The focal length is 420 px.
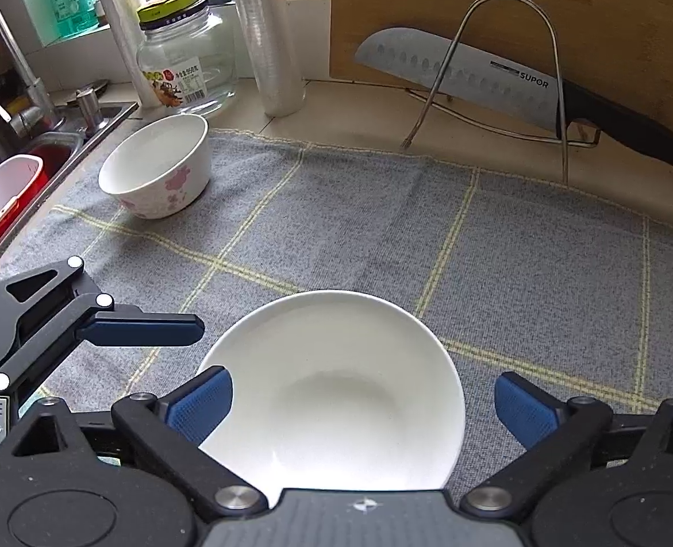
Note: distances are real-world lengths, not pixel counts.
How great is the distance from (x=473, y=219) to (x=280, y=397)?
0.667 feet

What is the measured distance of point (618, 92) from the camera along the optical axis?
24.8 cm

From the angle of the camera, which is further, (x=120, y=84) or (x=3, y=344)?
(x=120, y=84)

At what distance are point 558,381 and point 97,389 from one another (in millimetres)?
300

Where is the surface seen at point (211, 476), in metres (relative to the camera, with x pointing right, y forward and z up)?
(-0.021, 0.062, -0.033)

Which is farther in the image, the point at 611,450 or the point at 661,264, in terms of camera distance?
the point at 661,264

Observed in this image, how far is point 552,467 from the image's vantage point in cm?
6.1

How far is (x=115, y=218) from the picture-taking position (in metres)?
0.369

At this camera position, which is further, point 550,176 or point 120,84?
point 120,84

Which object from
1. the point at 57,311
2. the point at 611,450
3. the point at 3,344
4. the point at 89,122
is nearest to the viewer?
the point at 611,450

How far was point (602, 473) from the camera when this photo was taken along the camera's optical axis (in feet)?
0.177

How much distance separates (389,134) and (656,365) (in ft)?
0.969

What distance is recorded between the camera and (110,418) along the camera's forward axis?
8.3 centimetres

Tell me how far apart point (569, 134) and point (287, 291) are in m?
0.245

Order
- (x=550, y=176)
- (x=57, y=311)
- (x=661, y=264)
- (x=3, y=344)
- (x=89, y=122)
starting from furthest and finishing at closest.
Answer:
(x=89, y=122), (x=550, y=176), (x=661, y=264), (x=57, y=311), (x=3, y=344)

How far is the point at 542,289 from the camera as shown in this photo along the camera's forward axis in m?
0.255

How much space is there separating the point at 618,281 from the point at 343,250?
0.644 ft

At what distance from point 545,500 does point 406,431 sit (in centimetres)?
9.7

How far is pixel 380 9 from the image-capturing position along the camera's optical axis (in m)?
0.301

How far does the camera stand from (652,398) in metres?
0.195

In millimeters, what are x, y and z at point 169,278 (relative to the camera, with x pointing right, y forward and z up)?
(-129, 312, -4)

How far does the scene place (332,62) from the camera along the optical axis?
0.349m

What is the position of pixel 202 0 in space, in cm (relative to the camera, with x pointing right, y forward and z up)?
(-15.1, 38.0, 29.5)
